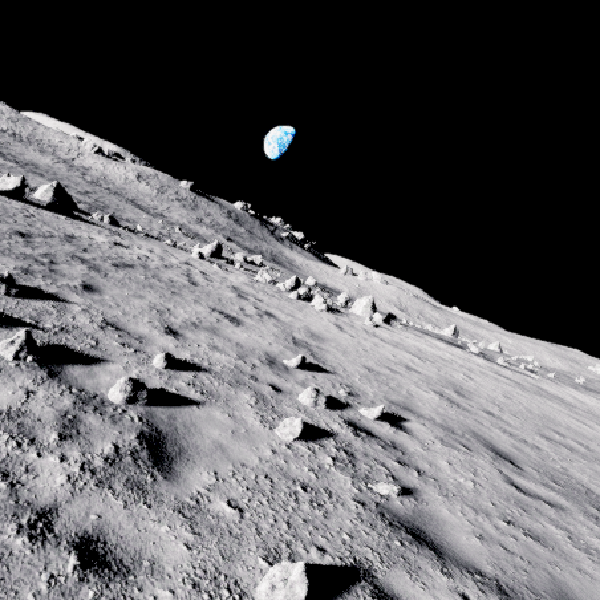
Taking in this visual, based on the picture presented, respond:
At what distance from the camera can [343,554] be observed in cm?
327

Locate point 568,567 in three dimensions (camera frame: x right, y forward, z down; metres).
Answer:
(2.77, 4.27, 2.76)

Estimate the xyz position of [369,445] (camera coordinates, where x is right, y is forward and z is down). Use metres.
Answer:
(0.93, 5.59, 1.94)

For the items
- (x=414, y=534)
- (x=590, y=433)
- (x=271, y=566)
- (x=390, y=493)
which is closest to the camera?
(x=271, y=566)

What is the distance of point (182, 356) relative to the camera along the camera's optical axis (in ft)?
21.3

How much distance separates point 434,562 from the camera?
3.57 metres

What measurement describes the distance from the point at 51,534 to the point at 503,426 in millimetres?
8939

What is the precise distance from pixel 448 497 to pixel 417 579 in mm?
1802

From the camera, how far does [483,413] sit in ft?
31.6

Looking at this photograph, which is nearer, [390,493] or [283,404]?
[390,493]

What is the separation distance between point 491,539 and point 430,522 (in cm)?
70

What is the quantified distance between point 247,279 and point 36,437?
19120mm

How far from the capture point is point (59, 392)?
417 centimetres

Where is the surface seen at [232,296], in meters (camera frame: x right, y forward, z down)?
(-2.21, 14.10, -0.08)

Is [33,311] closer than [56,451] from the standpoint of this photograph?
No

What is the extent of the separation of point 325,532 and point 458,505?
2.12 metres

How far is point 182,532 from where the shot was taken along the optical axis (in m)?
2.91

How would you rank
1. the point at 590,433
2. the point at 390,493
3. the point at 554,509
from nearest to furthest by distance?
1. the point at 390,493
2. the point at 554,509
3. the point at 590,433

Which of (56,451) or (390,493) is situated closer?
(56,451)

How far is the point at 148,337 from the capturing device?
22.4ft

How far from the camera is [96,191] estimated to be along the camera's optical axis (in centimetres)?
5078

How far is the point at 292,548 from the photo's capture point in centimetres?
313

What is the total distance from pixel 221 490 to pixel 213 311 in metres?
7.35
